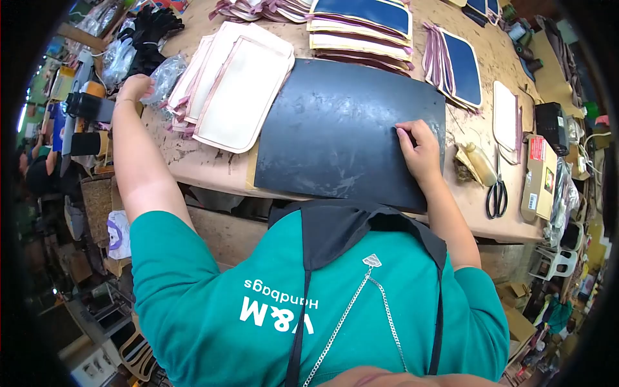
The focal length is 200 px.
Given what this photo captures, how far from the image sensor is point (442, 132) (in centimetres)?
36.7

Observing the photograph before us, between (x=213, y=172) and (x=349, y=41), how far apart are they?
0.43m

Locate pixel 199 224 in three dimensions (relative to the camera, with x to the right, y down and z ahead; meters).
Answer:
(-0.422, 0.124, 0.628)

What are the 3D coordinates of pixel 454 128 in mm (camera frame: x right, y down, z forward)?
(346, -156, 386)

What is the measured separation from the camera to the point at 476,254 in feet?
0.90

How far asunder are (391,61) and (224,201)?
3.758ft

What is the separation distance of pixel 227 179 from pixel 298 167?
17.0 centimetres

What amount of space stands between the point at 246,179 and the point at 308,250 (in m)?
0.25

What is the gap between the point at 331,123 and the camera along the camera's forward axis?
14.95 inches

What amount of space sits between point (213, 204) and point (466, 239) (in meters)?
1.30

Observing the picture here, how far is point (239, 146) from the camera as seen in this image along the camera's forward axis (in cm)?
37.7

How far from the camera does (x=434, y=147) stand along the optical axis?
30.9cm

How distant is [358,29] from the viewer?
0.31 metres

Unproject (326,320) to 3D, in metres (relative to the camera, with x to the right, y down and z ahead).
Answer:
(0.012, 0.130, 0.168)

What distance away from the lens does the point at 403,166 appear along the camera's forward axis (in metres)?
0.39

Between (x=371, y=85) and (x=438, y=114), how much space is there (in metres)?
0.17

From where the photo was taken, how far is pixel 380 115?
14.70 inches

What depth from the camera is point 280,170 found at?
38.8 cm
